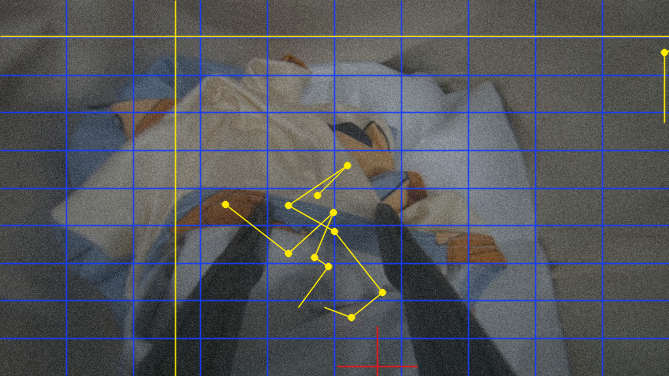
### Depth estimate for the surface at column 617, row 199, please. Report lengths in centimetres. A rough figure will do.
10 cm

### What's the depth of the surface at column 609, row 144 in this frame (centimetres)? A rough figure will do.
10 cm

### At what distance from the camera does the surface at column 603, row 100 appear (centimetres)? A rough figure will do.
10 cm

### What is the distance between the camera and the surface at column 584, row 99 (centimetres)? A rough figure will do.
10 cm

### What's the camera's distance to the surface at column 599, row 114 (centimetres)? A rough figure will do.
10 cm

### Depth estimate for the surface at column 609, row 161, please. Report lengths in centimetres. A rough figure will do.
10 cm

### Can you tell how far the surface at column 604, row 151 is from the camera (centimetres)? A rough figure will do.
10 cm

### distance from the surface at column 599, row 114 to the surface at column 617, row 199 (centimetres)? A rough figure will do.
4 cm

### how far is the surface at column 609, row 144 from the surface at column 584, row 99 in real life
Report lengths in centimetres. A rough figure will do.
2 cm

